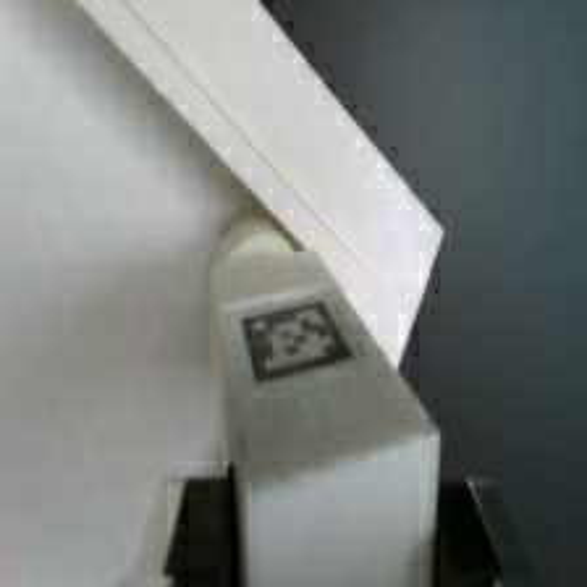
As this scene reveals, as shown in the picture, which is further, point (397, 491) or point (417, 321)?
point (417, 321)

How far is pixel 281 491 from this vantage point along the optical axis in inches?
2.48

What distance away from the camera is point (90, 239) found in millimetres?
140

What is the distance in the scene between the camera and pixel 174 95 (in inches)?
4.53

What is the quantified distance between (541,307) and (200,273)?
148 millimetres

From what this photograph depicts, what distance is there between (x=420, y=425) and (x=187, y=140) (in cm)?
10.3

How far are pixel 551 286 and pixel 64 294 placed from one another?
0.645 ft

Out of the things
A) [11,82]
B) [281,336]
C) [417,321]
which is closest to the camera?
[281,336]

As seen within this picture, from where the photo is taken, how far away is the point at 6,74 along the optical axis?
5.10 inches

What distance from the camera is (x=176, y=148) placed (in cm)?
14.2

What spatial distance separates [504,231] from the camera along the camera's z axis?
0.18 m

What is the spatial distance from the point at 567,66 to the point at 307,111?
0.12 m

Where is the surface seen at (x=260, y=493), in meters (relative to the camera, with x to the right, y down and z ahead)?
(-0.006, 0.017, 0.062)

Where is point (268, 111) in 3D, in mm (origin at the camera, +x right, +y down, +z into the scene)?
(-8, -29, 120)

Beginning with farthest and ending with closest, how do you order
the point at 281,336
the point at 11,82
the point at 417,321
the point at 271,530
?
the point at 417,321 → the point at 11,82 → the point at 281,336 → the point at 271,530

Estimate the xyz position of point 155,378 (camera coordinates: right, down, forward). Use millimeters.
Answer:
(-51, 18, 150)

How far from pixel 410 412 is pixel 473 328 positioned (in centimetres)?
12.0

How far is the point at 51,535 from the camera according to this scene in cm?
14.9

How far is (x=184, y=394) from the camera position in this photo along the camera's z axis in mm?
153

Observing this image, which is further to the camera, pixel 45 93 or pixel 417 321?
pixel 417 321

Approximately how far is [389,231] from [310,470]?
0.258 ft

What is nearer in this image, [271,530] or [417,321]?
[271,530]

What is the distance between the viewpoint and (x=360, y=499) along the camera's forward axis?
0.07 meters
